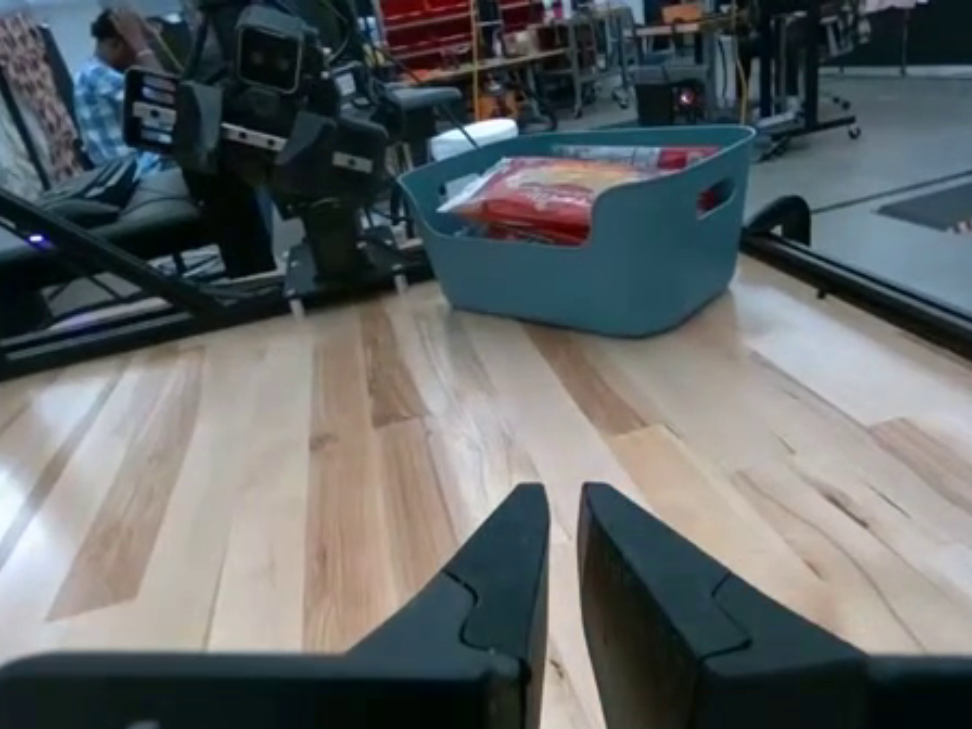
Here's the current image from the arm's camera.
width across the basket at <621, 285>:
0.256 metres
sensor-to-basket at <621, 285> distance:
0.513 metres
